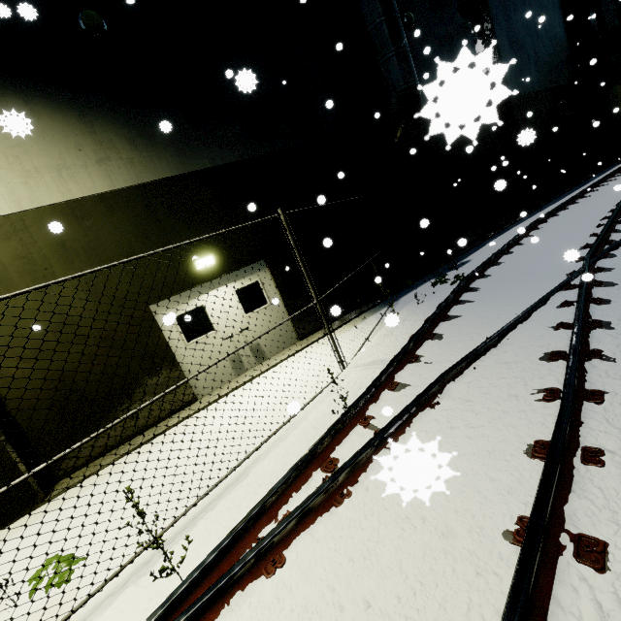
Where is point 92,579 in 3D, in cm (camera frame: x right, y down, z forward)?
(-241, 298, 344)

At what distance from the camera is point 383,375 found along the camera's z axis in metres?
4.38

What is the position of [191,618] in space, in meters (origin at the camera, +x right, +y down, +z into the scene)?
(-0.87, 2.26, 2.28)

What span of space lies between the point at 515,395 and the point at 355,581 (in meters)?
2.36

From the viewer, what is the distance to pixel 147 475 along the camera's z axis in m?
5.13

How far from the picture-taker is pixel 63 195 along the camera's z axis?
618 cm

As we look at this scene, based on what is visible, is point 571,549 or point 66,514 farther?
point 66,514

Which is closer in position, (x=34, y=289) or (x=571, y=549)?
(x=571, y=549)

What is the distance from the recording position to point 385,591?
2076 millimetres

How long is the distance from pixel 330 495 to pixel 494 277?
611 cm

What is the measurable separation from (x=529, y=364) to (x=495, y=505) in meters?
1.95

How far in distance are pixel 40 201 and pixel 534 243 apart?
37.6 feet

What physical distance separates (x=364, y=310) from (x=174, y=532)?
6921mm

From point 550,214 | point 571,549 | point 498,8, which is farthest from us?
point 498,8

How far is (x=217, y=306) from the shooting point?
771 cm

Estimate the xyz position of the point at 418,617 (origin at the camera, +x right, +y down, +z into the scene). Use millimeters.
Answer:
(653, 1853, 1873)

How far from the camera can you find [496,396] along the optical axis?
3387 millimetres

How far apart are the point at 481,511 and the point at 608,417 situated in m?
1.40

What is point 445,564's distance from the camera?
208 cm

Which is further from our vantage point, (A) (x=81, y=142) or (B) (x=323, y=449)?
(A) (x=81, y=142)

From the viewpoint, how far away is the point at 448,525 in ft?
7.63

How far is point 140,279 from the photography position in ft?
22.4

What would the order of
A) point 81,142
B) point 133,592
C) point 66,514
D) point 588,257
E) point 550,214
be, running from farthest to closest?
point 550,214, point 81,142, point 588,257, point 66,514, point 133,592
